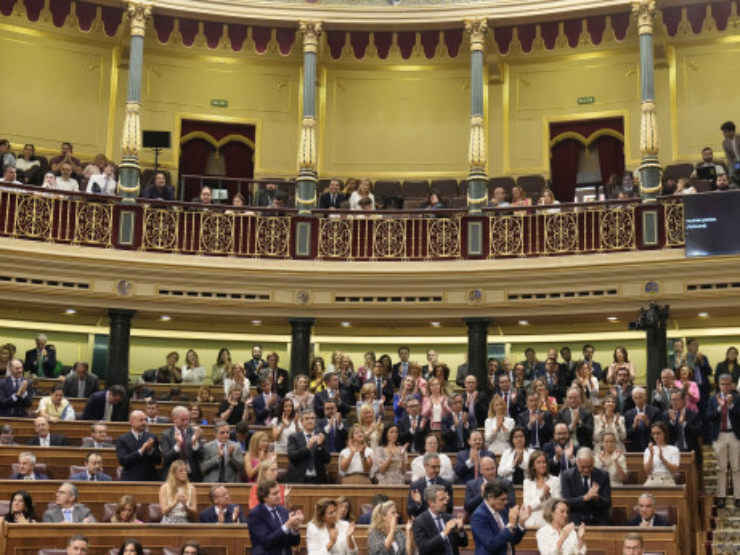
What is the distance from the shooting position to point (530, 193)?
17.8 meters

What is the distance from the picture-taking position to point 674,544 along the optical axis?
8326mm

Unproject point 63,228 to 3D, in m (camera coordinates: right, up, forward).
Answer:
(-3.95, 0.63, 15.38)

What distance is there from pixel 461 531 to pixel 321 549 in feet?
3.06

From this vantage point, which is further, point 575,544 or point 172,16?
point 172,16

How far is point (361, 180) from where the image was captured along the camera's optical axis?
17.3 meters

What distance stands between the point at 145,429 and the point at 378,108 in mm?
10126

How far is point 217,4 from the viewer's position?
17229 millimetres

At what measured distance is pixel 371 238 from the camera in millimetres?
16281

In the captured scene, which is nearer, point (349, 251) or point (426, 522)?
point (426, 522)

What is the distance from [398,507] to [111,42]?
11.0 meters

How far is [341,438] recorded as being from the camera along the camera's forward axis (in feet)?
36.3

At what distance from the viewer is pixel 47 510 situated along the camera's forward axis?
8675 millimetres

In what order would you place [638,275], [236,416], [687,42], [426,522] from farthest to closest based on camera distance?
[687,42] > [638,275] > [236,416] > [426,522]

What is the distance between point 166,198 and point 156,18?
10.6ft

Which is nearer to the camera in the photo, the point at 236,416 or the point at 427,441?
the point at 427,441

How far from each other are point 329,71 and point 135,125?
4.01 m

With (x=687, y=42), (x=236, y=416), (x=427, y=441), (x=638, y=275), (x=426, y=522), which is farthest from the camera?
(x=687, y=42)

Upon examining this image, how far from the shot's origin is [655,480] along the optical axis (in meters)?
9.97

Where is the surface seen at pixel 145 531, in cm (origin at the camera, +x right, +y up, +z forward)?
(-160, -181, 848)

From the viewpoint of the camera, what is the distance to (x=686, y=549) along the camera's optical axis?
9.28 meters

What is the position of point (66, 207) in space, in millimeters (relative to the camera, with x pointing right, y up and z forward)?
(-3917, 902, 15417)

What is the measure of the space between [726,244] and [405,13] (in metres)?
6.08
